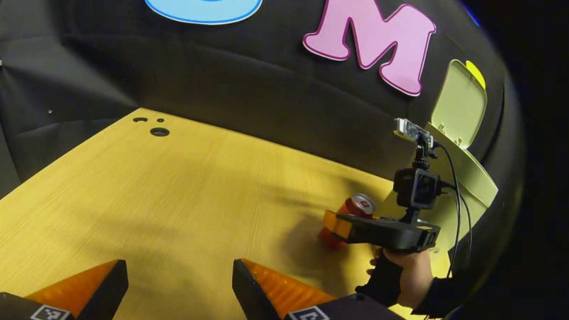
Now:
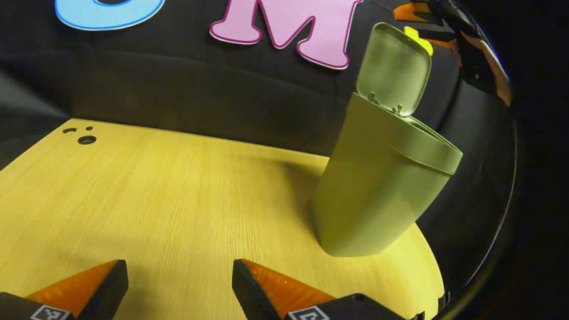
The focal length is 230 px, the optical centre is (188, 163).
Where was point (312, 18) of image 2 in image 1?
[394, 43]
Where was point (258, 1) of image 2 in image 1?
[349, 19]
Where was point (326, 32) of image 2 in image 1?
[406, 58]
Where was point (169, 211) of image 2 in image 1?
[247, 216]
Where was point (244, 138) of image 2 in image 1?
[314, 151]
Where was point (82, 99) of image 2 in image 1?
[157, 90]
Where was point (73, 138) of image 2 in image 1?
[144, 128]
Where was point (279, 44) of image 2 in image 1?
[365, 65]
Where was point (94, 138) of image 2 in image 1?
[167, 131]
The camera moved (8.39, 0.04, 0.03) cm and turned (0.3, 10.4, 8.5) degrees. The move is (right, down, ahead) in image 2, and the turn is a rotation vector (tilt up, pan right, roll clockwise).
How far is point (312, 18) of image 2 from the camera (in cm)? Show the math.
Match in image 1: (394, 43)
Lens distortion: too large to triangulate
Estimated depth ≈ 37.2 cm
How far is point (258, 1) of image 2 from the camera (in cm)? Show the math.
Match in image 1: (349, 19)
Lens distortion: too large to triangulate
Estimated depth ≈ 37.2 cm
